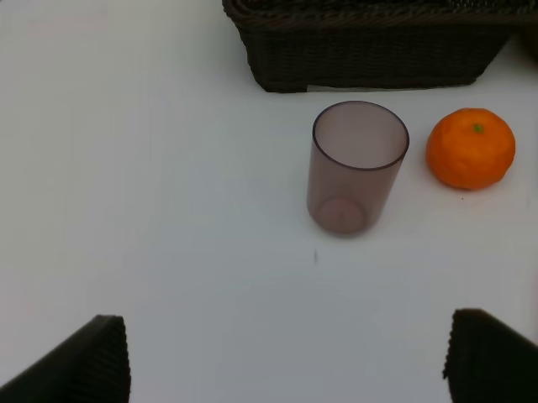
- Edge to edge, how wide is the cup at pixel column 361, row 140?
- Around 6.3cm, I'd say.
